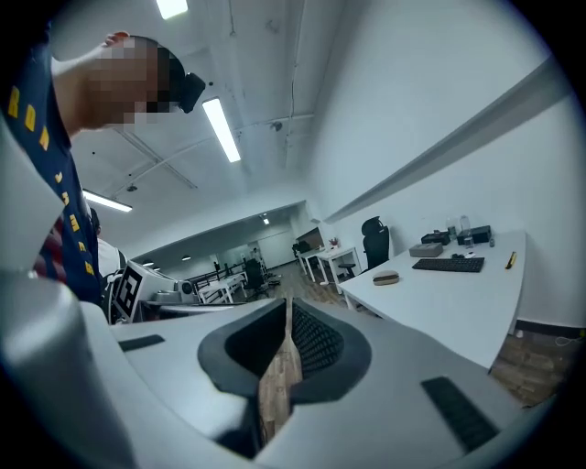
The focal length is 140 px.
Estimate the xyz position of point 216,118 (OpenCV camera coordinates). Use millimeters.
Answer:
(-894, -1339, 1251)

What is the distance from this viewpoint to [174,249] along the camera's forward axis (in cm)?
404.4

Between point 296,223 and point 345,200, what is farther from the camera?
point 296,223

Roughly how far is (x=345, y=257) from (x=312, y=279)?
4.162 feet

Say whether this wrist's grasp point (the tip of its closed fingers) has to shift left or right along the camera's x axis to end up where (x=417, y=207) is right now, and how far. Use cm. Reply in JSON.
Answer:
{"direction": "right", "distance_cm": 121.4}

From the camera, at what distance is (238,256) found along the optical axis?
461.8cm

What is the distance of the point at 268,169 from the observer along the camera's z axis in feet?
11.209

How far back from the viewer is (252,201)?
331.8cm

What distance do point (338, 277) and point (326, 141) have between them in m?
2.895

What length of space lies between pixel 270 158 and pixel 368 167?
238.2cm

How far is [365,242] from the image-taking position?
4.321 ft

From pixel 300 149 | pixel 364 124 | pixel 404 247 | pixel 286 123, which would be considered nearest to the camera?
pixel 364 124

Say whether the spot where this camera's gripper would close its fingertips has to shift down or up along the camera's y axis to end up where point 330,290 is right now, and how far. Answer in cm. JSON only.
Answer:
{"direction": "down", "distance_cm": 121.5}

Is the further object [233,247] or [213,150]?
[233,247]

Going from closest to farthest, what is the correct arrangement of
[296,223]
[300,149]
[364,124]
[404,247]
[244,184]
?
1. [364,124]
2. [404,247]
3. [300,149]
4. [244,184]
5. [296,223]

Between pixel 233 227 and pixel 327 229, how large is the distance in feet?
10.552

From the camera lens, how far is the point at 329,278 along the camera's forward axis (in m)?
3.338

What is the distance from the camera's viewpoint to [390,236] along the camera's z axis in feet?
5.030

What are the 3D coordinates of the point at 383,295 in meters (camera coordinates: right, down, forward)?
(0.491, 0.345, 0.629)

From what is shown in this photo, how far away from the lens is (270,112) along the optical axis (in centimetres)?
173.5

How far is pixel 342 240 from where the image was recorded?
2.897 meters

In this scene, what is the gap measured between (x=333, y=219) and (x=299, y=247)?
2.319 metres

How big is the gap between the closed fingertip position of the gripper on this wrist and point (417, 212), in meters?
1.574

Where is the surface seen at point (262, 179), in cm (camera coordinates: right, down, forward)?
(-76.8, -135.5, 341.6)

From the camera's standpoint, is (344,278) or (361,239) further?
(344,278)

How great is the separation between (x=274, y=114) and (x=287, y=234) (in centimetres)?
383.8

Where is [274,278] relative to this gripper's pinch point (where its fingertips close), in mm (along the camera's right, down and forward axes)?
(-643, 1684, 4777)
